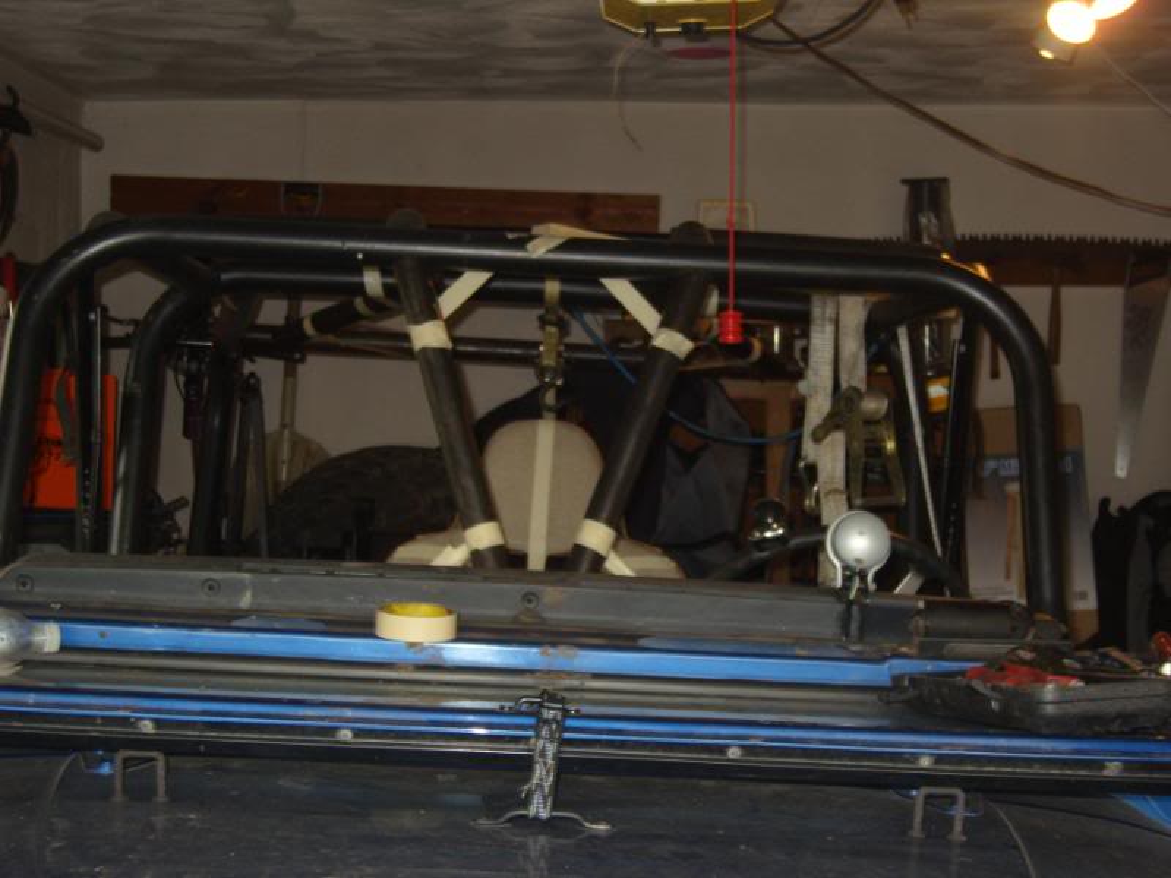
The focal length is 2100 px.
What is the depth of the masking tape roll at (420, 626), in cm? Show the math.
Opposite edges: (374, 623), (457, 623)
True size ~ 8.4 cm
Size in pixels = 457 - 374 = 83 px
Distance = focal length * true size / size in pixels = 2100 * 8.4 / 83 = 212.5 cm
